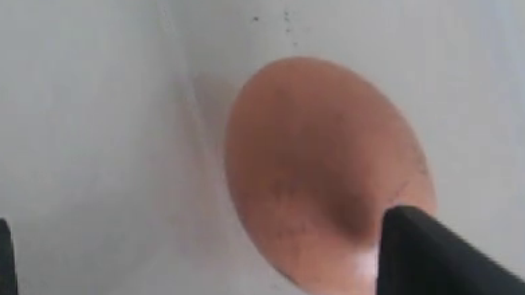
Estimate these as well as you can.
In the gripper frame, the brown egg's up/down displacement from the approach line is 1.6cm up.
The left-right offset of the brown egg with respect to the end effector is 2.4cm to the right.
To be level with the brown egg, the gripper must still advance 1.2cm.
